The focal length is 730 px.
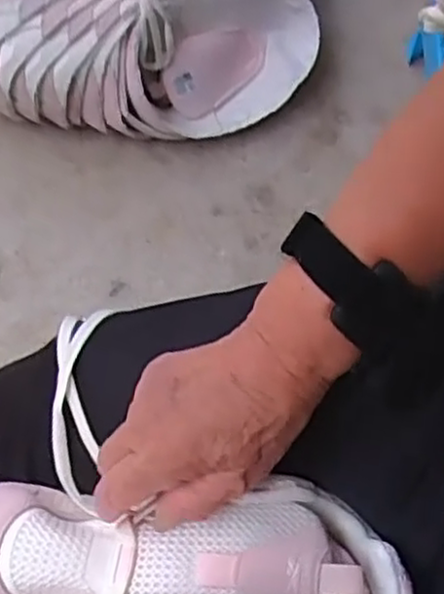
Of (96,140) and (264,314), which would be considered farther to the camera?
(96,140)

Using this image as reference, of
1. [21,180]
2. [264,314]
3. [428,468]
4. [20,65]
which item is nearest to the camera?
[264,314]

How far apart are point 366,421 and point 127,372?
0.147 meters

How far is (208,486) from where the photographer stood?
13.10 inches

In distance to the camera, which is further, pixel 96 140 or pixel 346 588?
pixel 96 140

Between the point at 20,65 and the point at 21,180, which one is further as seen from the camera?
the point at 21,180

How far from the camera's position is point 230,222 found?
87.1 cm

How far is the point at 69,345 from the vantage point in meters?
0.436

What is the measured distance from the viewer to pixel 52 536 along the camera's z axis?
360mm

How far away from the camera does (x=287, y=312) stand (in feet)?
1.057

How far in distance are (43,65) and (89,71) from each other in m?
0.047

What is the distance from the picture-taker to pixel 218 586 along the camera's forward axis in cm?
33.9

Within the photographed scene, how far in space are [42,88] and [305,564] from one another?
64.8cm

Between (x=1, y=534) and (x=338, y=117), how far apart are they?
2.359ft

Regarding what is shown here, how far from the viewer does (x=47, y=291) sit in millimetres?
859

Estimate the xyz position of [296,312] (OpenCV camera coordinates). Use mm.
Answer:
(33, 7, 318)

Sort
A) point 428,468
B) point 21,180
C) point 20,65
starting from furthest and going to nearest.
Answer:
point 21,180, point 20,65, point 428,468

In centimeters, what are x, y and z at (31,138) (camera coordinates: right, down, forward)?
(-22.9, -18.9, 92.5)

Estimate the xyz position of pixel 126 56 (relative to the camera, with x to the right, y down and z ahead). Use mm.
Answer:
(-101, -254, 819)

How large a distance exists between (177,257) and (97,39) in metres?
0.241

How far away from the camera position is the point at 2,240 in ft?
2.875

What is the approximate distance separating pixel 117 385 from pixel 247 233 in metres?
0.455

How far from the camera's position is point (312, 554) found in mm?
351
